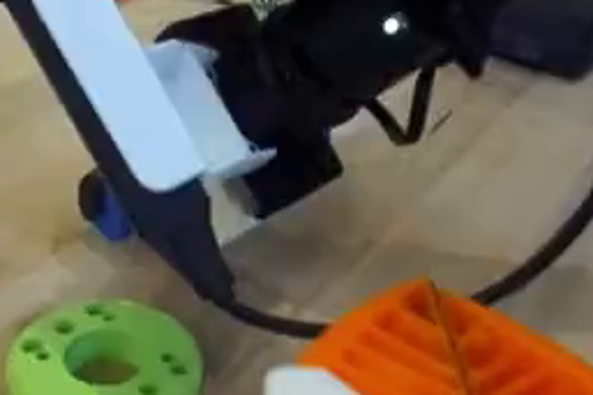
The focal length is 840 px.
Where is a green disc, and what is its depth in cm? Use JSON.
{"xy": [104, 368], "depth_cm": 40.0}
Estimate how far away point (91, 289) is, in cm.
45.6
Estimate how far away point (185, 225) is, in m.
0.280
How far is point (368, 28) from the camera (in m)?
0.348
